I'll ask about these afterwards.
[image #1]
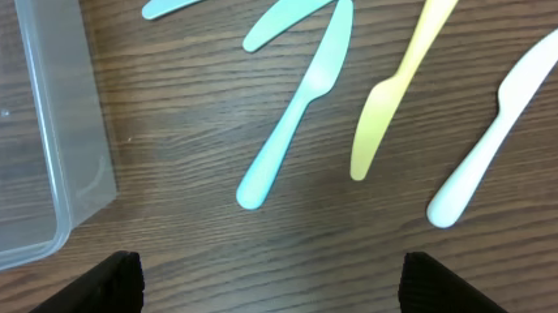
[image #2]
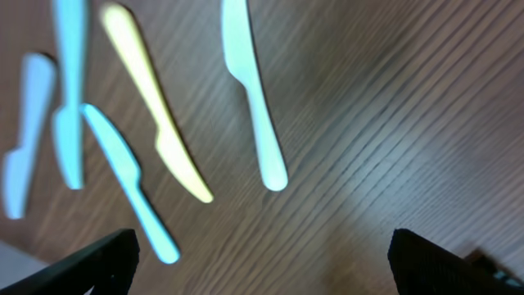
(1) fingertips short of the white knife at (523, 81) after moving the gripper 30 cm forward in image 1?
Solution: nope
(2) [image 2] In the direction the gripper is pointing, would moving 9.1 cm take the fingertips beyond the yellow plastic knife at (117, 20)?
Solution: nope
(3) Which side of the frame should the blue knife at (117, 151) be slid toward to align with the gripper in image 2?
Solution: right
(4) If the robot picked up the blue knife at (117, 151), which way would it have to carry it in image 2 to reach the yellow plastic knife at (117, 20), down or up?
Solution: up
